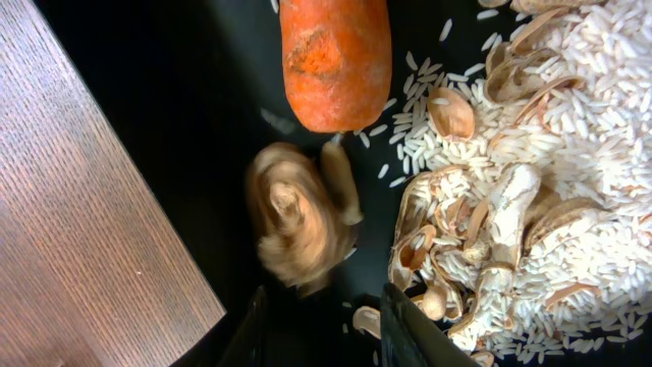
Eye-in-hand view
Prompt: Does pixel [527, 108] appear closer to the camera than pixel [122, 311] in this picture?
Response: yes

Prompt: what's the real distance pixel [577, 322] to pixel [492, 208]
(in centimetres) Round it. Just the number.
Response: 6

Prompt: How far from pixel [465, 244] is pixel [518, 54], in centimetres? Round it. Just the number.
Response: 7

